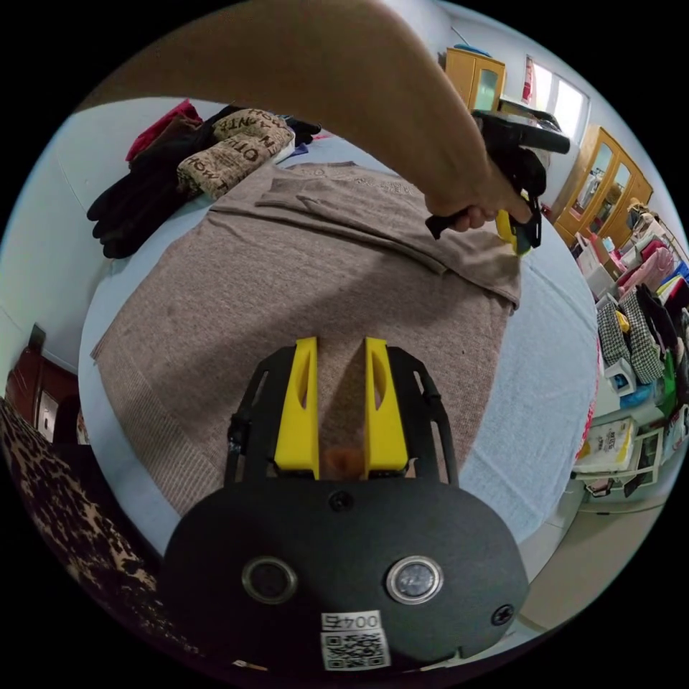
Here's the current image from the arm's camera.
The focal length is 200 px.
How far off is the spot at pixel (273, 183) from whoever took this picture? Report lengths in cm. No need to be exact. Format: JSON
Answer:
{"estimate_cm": 27}
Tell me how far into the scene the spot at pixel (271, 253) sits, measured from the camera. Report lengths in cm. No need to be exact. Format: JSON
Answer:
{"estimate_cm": 21}
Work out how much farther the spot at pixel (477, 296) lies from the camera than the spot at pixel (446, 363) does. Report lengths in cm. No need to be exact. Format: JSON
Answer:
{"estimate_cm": 3}
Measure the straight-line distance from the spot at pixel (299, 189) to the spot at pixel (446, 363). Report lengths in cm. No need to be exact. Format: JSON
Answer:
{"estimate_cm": 34}
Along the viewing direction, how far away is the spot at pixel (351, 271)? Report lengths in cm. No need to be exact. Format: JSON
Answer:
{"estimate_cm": 19}
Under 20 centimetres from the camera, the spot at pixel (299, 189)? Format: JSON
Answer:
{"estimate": false}
